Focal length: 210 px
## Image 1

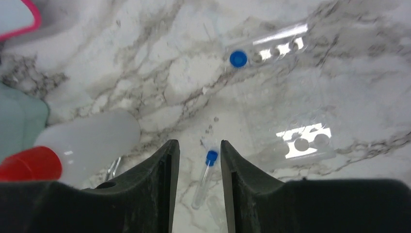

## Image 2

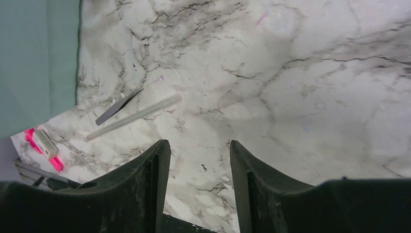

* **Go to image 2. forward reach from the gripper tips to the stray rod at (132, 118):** 9 centimetres.
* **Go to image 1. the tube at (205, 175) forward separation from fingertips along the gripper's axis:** 4 centimetres.
